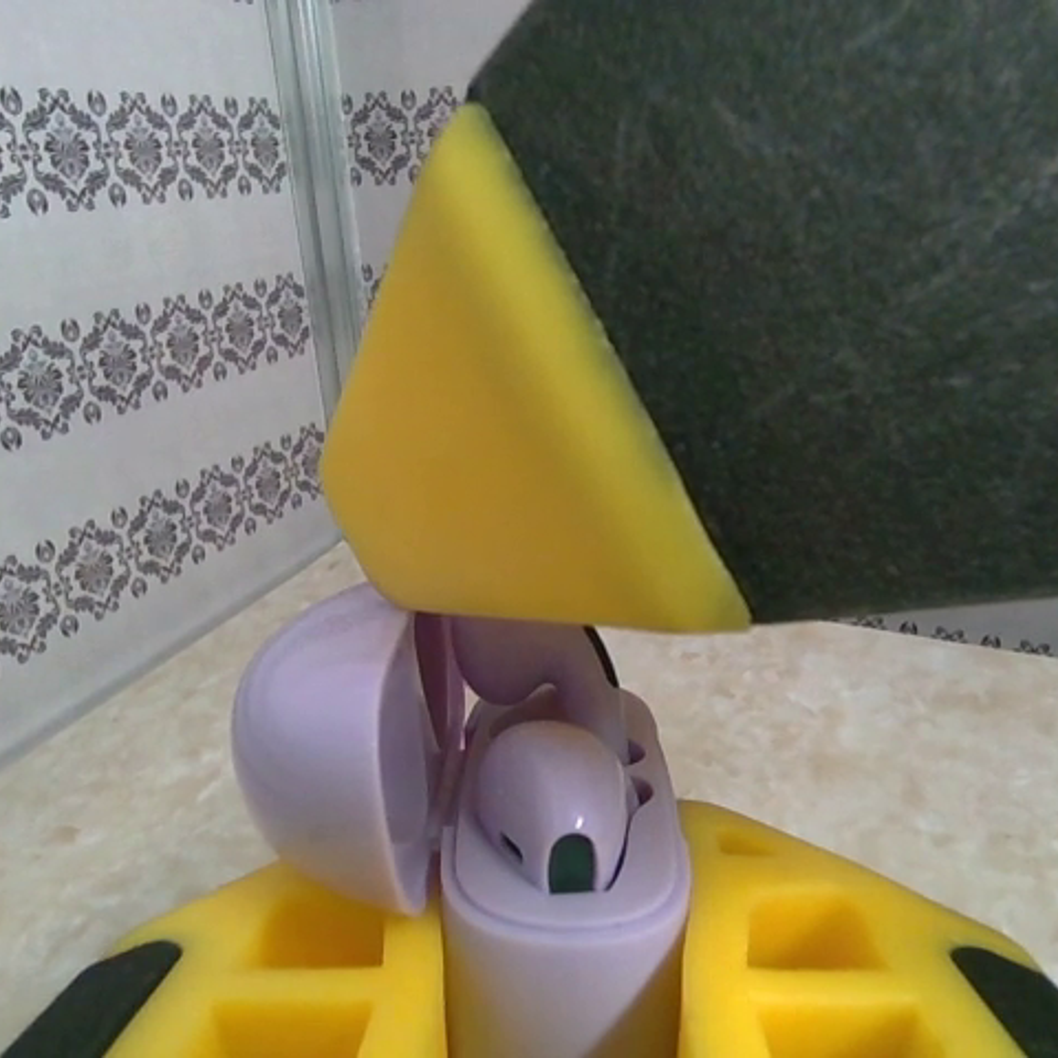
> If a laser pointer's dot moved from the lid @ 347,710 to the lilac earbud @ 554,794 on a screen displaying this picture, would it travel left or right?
right
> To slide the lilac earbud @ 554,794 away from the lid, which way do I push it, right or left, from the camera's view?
right
